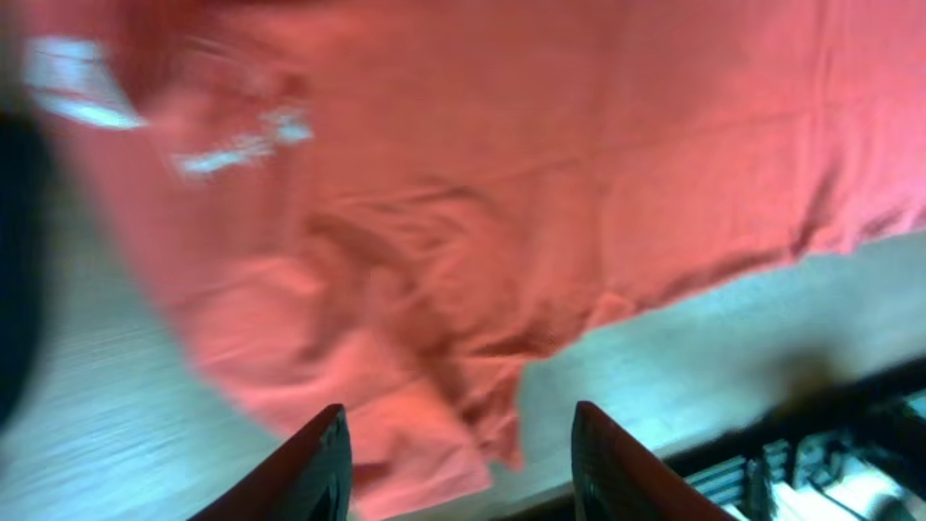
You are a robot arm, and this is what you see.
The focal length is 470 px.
How far left or right should I steer the arm to line up with the T-shirt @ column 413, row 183? Measure in inches.
Answer:
Left 1.1 in.
Work out how far the T-shirt is from the camera's viewpoint. Measure in inches.
Answer:
Around 10.6 in.
